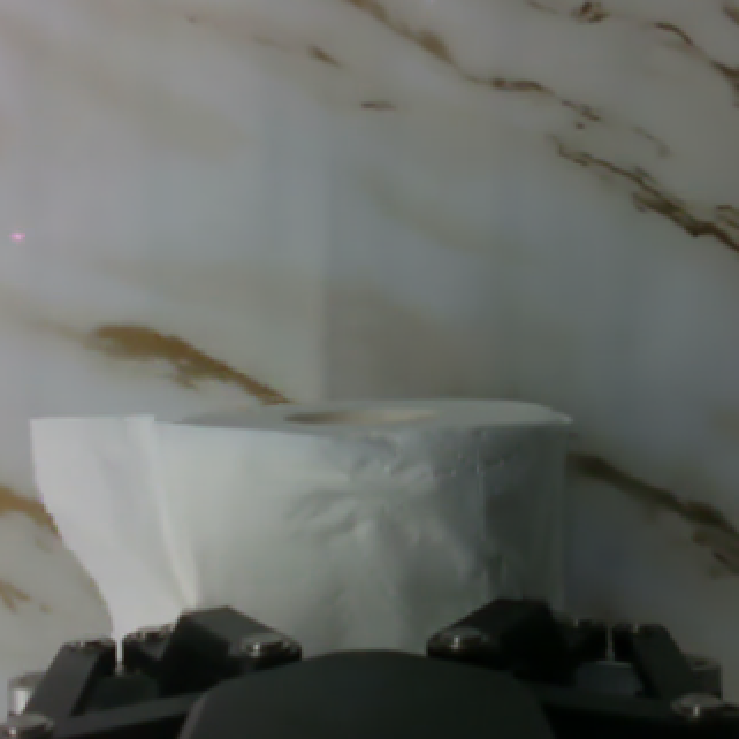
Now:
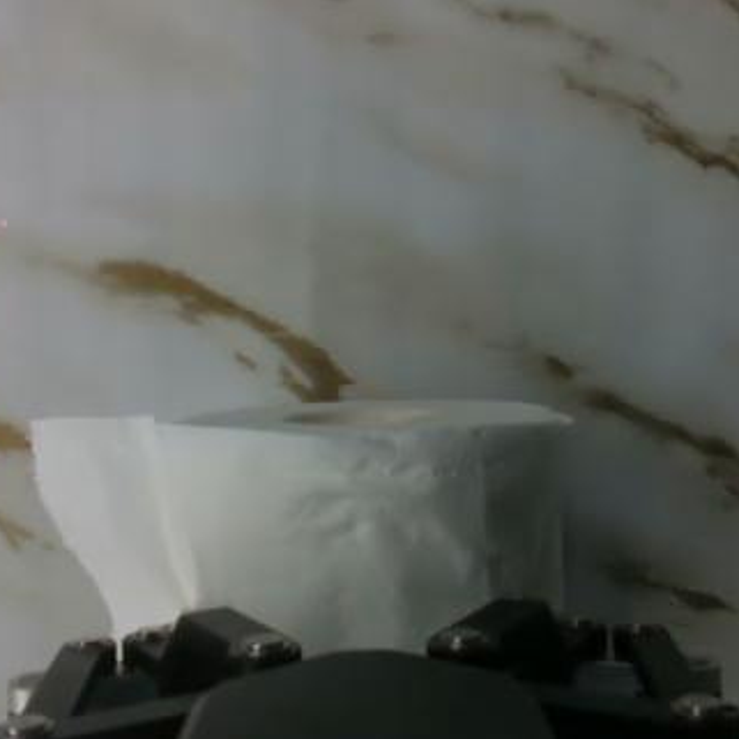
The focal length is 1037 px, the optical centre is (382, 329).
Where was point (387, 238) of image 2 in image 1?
[380, 303]
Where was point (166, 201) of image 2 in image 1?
[162, 265]
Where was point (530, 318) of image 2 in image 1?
[521, 384]
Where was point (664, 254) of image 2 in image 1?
[654, 321]
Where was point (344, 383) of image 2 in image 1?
hidden
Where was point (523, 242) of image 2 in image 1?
[515, 308]
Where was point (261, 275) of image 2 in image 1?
[255, 339]
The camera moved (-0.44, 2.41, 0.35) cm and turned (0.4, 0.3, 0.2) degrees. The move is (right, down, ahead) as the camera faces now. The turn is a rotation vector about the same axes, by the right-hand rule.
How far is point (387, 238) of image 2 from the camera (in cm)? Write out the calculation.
Match in image 1: (380, 303)
Lens distortion: small
Corrected for the turn = (380, 303) rotated by (-0.4, -0.3, -0.2) degrees = (374, 310)
Parallax in y = 310 - 238 = 72 px
Pixels from centre = 310 - 329 = -19 px
Depth = (focal length * move down - pixels from centre * move ahead) / parallax = (1037 * 2.41 - (-19) * 0.35) / 72 = (2499.17 - (-6.65)) / 72 = 2505.82 / 72 = 34.8 cm
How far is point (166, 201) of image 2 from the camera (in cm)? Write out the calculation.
Match in image 1: (162, 265)
Lens distortion: small
Corrected for the turn = (162, 265) rotated by (-0.4, -0.3, -0.2) degrees = (156, 273)
Parallax in y = 273 - 201 = 72 px
Pixels from centre = 273 - 329 = -56 px
Depth = (focal length * move down - pixels from centre * move ahead) / parallax = (1037 * 2.41 - (-56) * 0.35) / 72 = (2499.17 - (-19.6)) / 72 = 2518.77 / 72 = 35.0 cm
